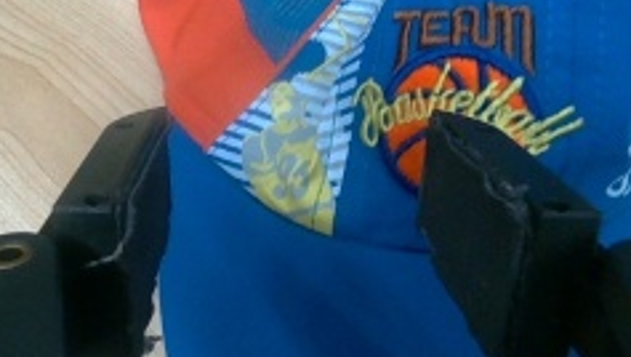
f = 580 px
Q: what depth is point column 608, row 46 at
No need to be exact.
A: I'd estimate 125 mm.
Q: Measure how far point column 264, row 355 and point column 437, row 22 are from each other. No need to be exact.
A: Estimated: 94 mm.
Q: From where this photo was taken, how far away is point column 256, row 46? No need to be exact.
A: 168 mm from the camera.
Q: Find the distance between point column 515, row 155 and the camera. No need to be exact.
A: Roughly 90 mm from the viewpoint.
Q: Does point column 437, row 22 or point column 9, row 195 sit farther from the camera?
A: Probably point column 9, row 195.
Q: Estimate how far from the lens point column 376, row 169 is. No need to be exact.
A: Point column 376, row 169 sits about 140 mm away.
Q: Estimate depth: point column 264, row 355. No need to be exact.
A: 156 mm from the camera.
